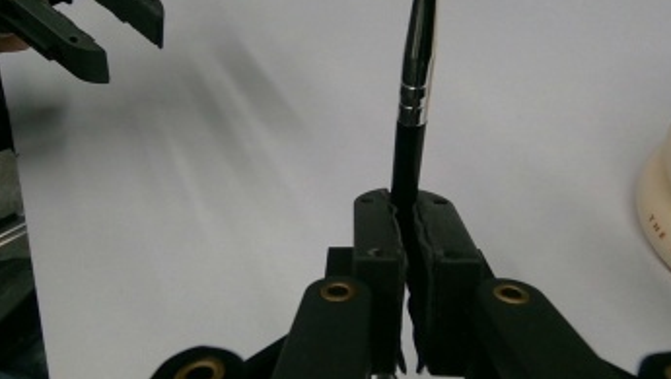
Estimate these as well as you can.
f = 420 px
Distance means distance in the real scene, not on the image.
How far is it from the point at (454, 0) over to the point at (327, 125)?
154 millimetres
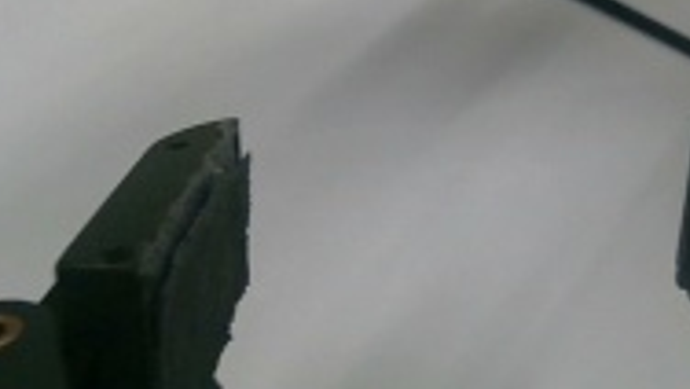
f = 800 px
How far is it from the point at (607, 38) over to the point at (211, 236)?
239 millimetres
